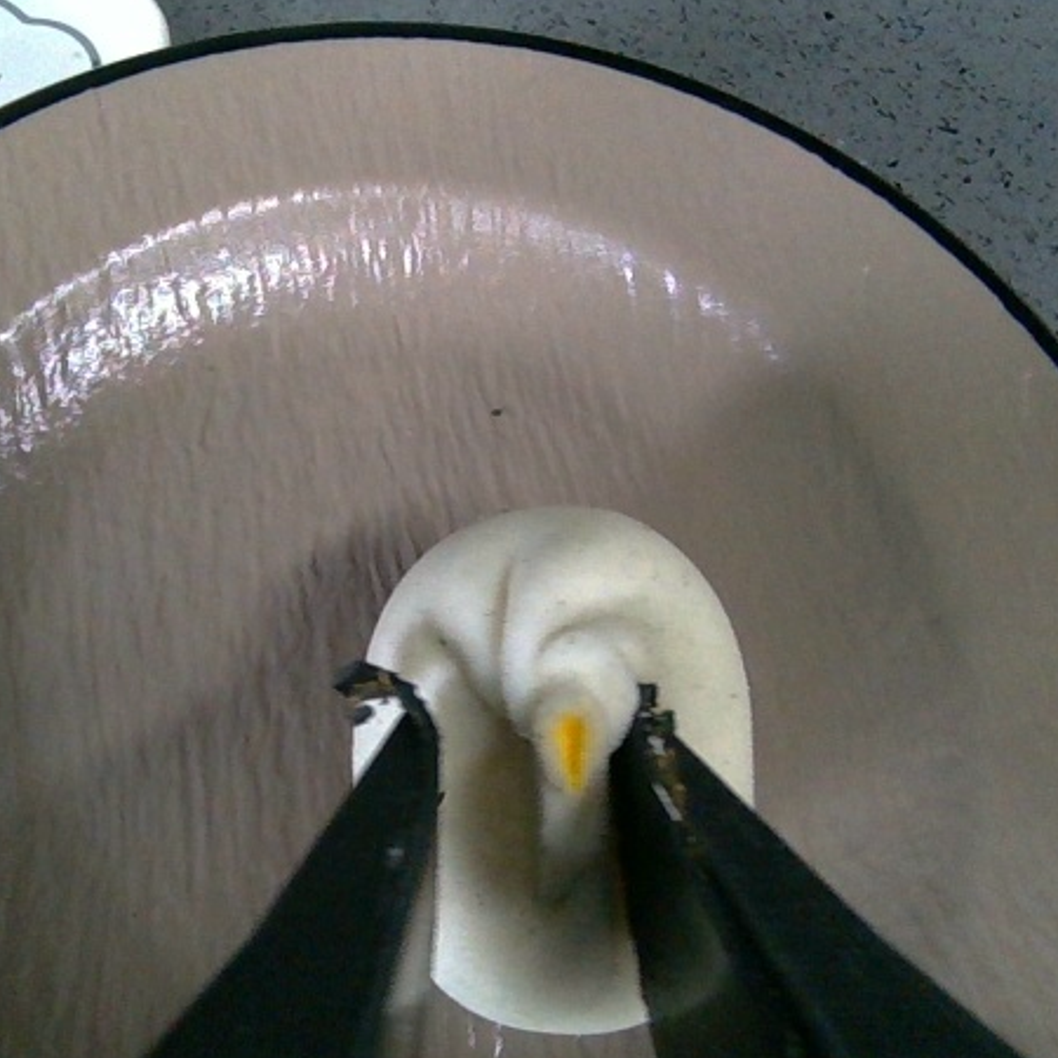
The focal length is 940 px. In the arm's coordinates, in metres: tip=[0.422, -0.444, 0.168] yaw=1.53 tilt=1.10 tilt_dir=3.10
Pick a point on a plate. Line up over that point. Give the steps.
Plate: at (71, 452)
Where the gripper would land: (511, 733)
Offset right in the image ≈ -0.067 m
Offset up in the image ≈ 0.056 m
Image right, in the arm's axes = (cos(yaw), sin(yaw)) = (cos(1.53), sin(1.53)) = (0.041, 0.999)
Image up, in the arm's axes = (-sin(yaw), cos(yaw)) = (-0.999, 0.041)
Move = offset right × image right + offset up × image up = -0.067 × (0.041, 0.999) + 0.056 × (-0.999, 0.041) = (-0.059, -0.065) m
Target = tip + move = (0.422, -0.444) + (-0.059, -0.065) = (0.363, -0.509) m
Length of the move = √((-0.059)² + (-0.065)²) = 0.088 m
Already lined up (within 0.02 m)? 0.088 ≥ 0.02, so no
